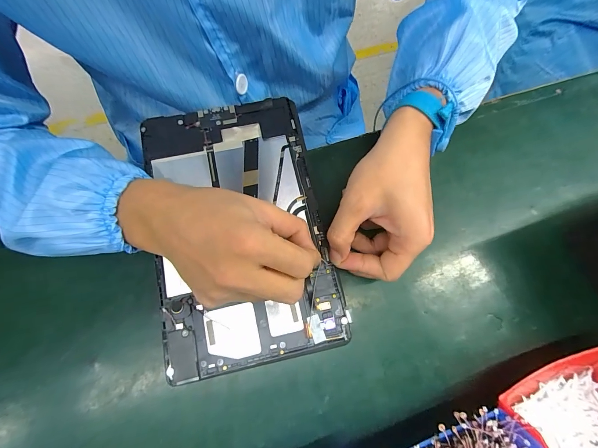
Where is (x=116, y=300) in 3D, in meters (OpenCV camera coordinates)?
(-0.166, 0.070, 0.264)

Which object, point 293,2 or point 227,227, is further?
point 293,2

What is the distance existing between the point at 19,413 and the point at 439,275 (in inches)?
15.05

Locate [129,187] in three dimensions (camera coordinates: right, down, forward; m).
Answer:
(-0.127, -0.028, 0.217)

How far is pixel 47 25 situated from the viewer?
22.7 centimetres

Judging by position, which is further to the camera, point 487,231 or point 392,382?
point 487,231

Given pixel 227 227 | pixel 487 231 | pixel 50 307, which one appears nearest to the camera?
pixel 227 227

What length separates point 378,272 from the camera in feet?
0.78

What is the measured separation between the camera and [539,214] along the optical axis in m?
0.30

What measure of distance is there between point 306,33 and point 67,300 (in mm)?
345

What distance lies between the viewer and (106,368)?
0.25m

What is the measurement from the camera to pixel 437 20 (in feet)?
0.82

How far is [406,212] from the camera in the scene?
0.21 meters

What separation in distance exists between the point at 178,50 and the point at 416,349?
0.35 meters

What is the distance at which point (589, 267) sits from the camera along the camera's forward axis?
267 mm

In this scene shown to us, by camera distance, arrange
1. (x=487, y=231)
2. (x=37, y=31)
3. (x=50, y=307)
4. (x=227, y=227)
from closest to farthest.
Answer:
(x=227, y=227) < (x=37, y=31) < (x=50, y=307) < (x=487, y=231)

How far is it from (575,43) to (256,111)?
672 millimetres

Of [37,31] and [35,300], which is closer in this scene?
[37,31]

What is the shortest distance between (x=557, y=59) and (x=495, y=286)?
0.59 meters

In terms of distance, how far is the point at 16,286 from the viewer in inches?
10.31

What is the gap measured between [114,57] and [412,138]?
27.3 centimetres

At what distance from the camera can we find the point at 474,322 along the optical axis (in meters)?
0.27

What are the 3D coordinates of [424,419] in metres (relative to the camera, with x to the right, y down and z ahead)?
(0.107, 0.166, 0.247)
